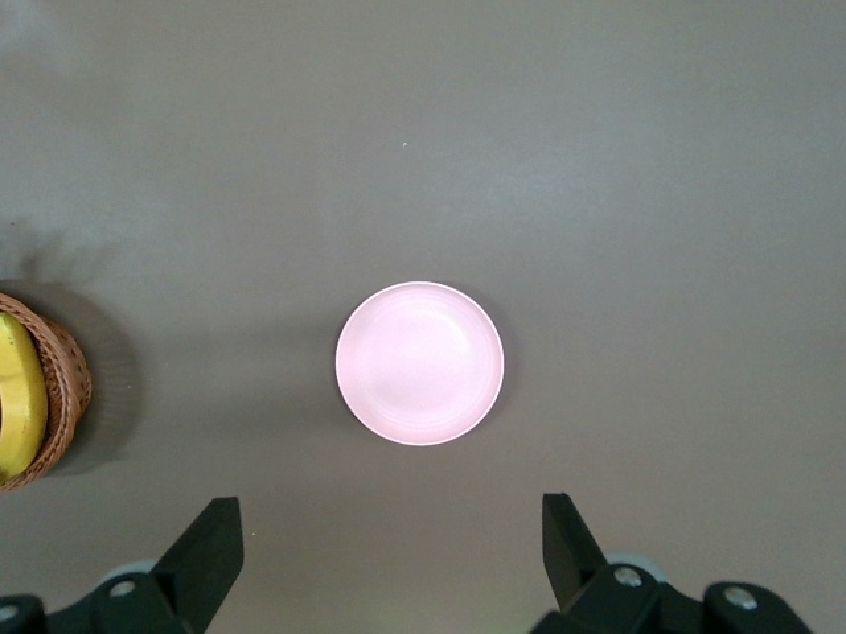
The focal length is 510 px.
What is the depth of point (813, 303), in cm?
60.1
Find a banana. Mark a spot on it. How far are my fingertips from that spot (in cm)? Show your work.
Where the fingertips would meet: at (392, 505), depth ≈ 16.4 cm
Banana: at (21, 377), depth ≈ 58.3 cm
Ahead = object depth − fingertip depth = 58.3 − 16.4 = 41.9 cm
Right of the fingertips ≈ -45.5 cm
Down from the fingertips ≈ 0.7 cm
Distance = √(ahead² + right² + down²) = √(41.9² + (-45.5)² + 0.7²) = 61.9 cm
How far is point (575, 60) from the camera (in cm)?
57.0
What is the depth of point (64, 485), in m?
0.66
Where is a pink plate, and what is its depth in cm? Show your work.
Pixel: (418, 359)
Opposite edges: (336, 363), (502, 363)
Apparent span = 502 − 336 = 166 px
True span ≈ 19.6 cm
Depth = focal length × true span ÷ apparent span = 510 × 19.6 ÷ 166 = 60.2 cm
